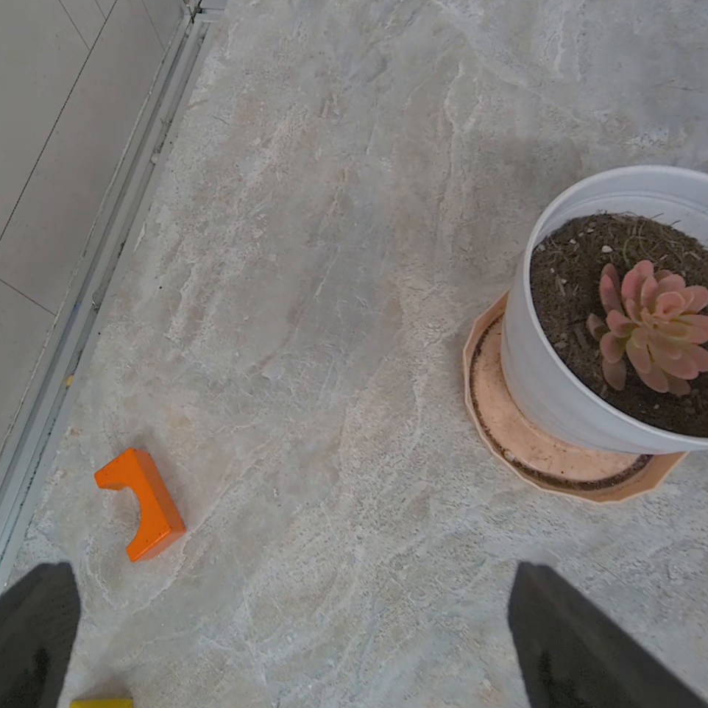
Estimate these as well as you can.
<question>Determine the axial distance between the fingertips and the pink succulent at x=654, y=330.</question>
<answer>0.146 meters more.</answer>
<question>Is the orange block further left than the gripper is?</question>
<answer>yes</answer>
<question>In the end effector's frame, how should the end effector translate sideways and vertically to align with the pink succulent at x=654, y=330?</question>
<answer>The gripper should go 0.176 meters to the right and 0.032 meters down.</answer>
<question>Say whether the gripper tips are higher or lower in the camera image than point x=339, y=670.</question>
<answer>In the camera image, the gripper tips appear higher than point x=339, y=670.</answer>
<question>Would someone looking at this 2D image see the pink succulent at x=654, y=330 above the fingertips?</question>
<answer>Yes.</answer>
